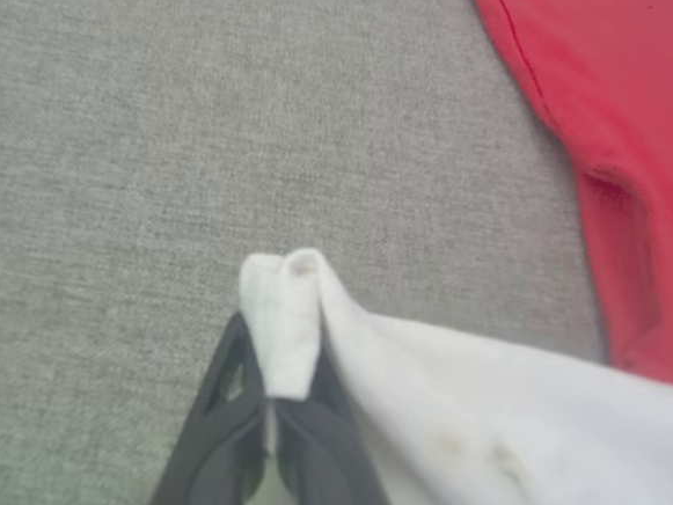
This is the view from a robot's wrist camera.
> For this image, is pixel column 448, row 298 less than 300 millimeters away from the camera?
yes
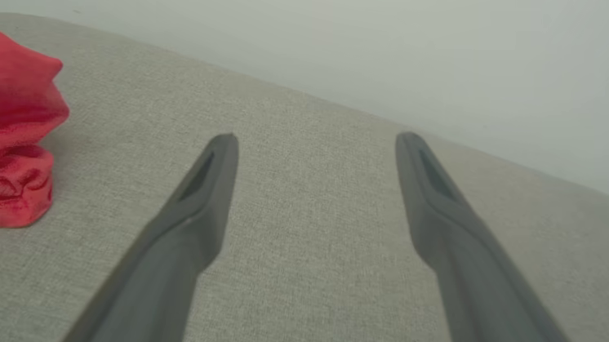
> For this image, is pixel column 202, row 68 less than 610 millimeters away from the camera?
yes
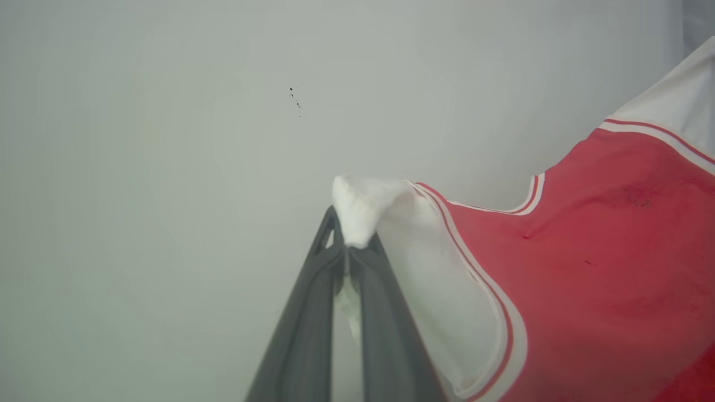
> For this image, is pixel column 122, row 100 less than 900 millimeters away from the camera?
yes
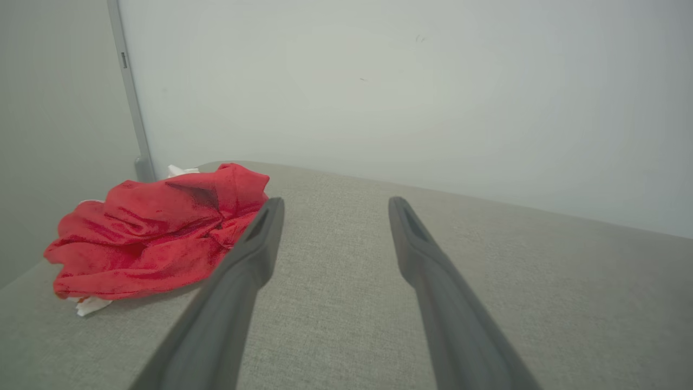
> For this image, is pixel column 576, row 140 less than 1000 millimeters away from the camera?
yes
